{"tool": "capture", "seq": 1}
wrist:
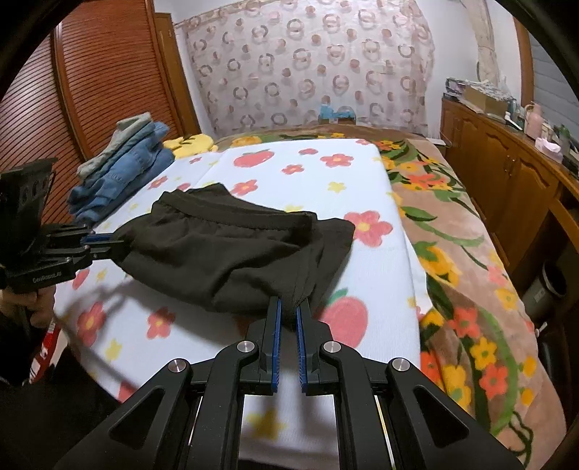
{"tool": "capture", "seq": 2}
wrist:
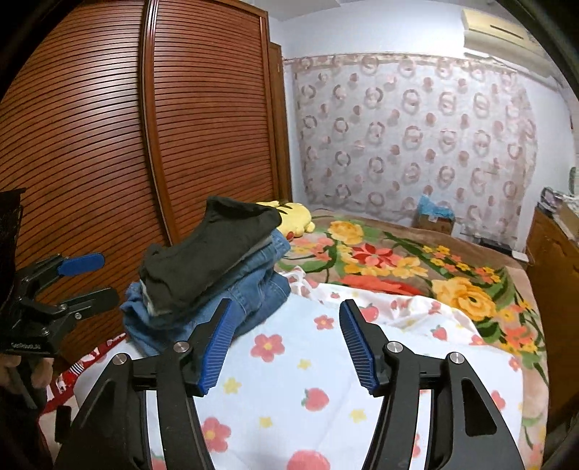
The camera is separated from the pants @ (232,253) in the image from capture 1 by 169 mm.
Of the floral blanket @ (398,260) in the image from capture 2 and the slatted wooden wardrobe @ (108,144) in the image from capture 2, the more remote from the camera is the floral blanket.
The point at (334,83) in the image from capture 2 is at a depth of 1569 mm.
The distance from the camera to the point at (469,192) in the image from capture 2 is 1320 mm.
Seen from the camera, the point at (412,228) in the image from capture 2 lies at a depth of 1186 mm.
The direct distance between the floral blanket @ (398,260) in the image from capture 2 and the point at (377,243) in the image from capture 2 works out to 163 mm.
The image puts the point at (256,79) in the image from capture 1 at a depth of 1640 mm.
